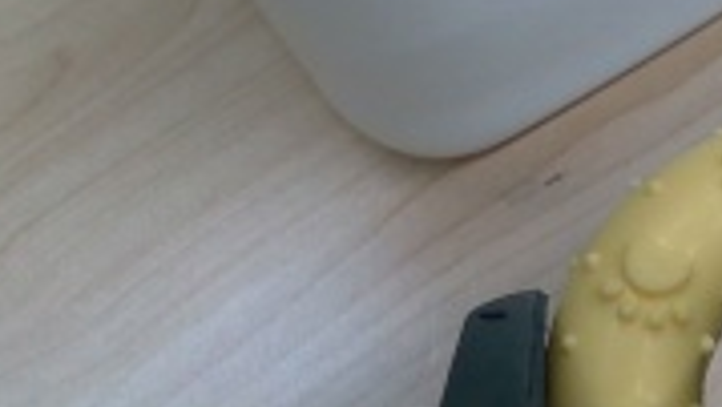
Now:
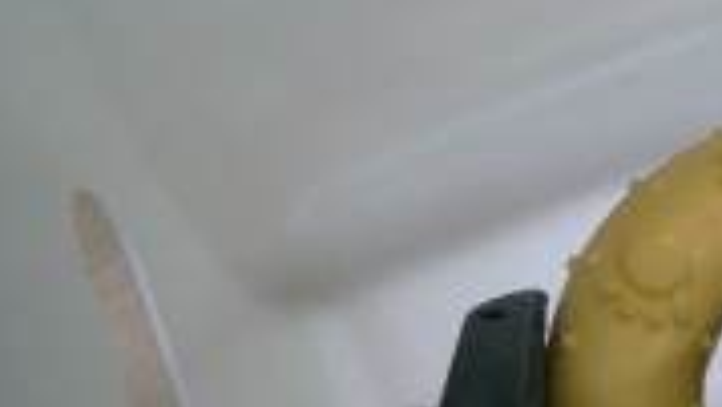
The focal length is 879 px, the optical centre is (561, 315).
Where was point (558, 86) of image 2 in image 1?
out of view
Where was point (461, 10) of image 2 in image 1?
out of view
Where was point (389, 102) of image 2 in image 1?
out of view
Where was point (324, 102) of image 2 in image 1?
out of view
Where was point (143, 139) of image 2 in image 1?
out of view
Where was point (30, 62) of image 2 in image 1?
out of view
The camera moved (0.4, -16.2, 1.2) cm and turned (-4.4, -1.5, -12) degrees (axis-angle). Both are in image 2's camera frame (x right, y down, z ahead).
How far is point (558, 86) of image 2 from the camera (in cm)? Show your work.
Match in image 1: out of view, so can't triangulate
Estimated depth ≈ 25.1 cm
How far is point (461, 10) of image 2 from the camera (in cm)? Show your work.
Match in image 1: out of view, so can't triangulate
Estimated depth ≈ 21.1 cm
